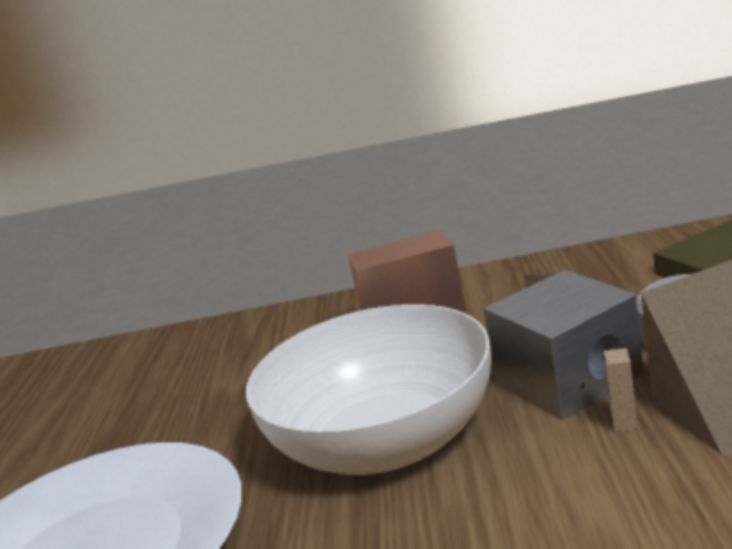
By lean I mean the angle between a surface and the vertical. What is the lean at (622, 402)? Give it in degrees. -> 0°
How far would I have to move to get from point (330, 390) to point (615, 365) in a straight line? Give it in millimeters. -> 229 millimeters
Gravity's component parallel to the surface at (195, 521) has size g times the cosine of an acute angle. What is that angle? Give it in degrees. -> 69°
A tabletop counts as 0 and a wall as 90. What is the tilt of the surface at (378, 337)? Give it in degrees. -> 69°
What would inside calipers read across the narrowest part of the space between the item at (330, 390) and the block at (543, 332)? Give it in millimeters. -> 9 millimeters
